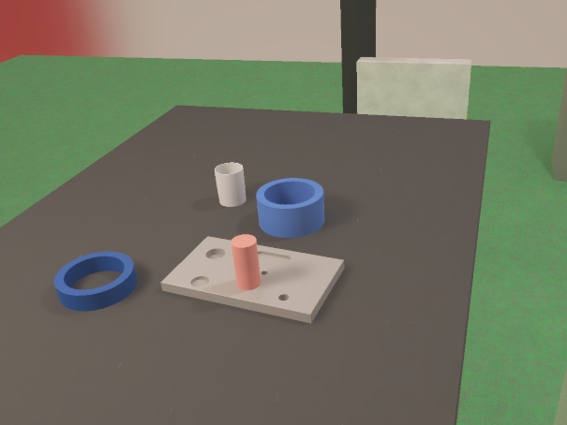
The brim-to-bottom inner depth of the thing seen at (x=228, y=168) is 51 mm.
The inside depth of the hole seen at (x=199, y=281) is 5 mm.
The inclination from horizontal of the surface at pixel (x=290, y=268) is 0°.
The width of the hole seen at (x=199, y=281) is 23 mm.
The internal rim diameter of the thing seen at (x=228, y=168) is 43 mm.
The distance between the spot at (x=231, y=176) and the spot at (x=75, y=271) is 273 mm.
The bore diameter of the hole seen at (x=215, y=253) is 27 mm.
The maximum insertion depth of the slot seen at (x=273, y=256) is 4 mm.
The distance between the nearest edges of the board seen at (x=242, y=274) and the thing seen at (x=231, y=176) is 112 mm.
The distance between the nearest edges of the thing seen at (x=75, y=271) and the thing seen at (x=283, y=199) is 194 mm.
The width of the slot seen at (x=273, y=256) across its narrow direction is 15 mm.
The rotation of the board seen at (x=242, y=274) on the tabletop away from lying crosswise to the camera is 24°.
